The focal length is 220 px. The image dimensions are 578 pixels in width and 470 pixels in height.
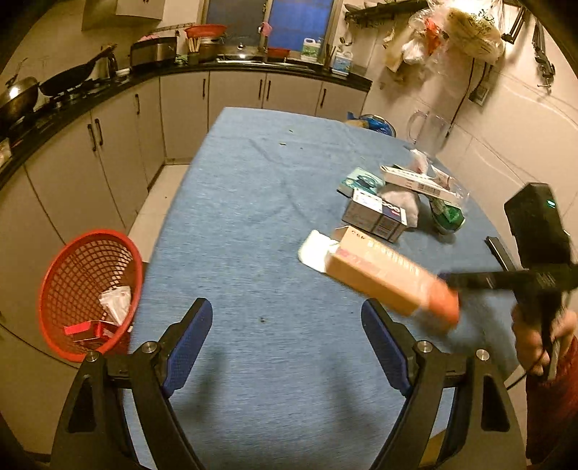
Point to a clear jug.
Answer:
(426, 126)

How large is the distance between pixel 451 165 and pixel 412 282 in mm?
793

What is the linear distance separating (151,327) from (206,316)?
84 millimetres

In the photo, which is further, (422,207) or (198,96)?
(198,96)

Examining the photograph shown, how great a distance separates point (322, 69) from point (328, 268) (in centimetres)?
190.7

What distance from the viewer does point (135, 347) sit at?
13.0 cm

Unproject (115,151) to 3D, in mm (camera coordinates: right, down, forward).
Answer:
(-831, -430, 768)

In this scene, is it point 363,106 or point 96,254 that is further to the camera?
point 363,106

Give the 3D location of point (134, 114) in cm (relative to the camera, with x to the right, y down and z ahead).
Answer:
(-84.0, -69.6, 86.2)

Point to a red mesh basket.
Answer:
[90,289]

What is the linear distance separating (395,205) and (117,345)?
38.4 cm

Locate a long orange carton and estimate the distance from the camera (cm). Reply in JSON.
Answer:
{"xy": [386, 278], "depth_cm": 19.0}

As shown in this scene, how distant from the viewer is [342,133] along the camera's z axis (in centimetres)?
51.3

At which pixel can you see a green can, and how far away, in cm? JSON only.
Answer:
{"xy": [448, 216], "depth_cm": 26.7}

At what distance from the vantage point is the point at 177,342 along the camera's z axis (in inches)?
2.93

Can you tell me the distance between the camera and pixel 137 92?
0.799 metres

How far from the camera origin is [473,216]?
1.296 ft

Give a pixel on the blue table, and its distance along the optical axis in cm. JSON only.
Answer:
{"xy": [252, 199], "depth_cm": 26.9}

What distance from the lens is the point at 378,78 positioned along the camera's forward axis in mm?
1090

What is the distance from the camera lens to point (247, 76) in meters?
1.116

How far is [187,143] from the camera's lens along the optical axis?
1.421 meters

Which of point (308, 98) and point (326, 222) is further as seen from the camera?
point (308, 98)
